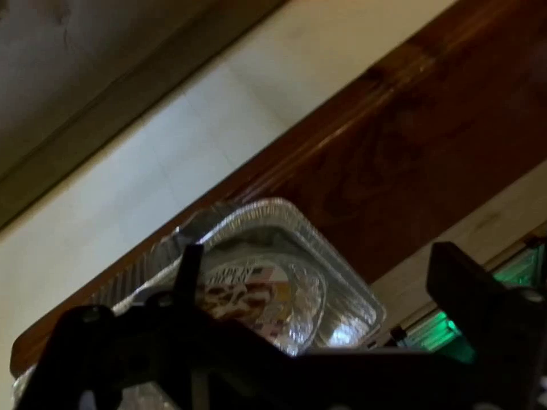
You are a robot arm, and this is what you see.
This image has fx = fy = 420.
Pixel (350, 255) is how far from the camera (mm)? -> 496
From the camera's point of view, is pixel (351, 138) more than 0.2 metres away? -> yes
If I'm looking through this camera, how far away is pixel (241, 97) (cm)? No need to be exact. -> 59
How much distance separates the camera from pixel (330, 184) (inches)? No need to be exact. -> 16
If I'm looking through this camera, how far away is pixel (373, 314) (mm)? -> 483
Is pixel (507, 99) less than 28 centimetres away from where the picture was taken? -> no
